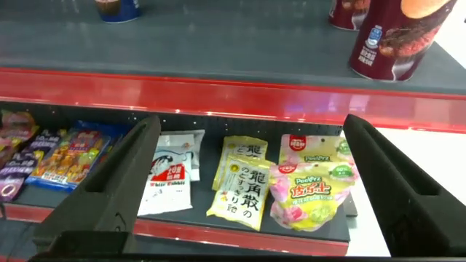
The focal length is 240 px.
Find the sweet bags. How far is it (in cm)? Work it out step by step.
Pixel: (250, 190)
Endpoints: (221, 183), (266, 196)
Size in pixels = sqrt((266 - 221)**2 + (196 - 183)**2) = 47 px
Actual size ~ 11.9 cm
Depth = focal length * actual size / size in pixels = 240 * 11.9 / 47 = 60.8 cm
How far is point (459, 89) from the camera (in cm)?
22.9
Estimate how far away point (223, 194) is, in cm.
59.7
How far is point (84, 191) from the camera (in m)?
0.08
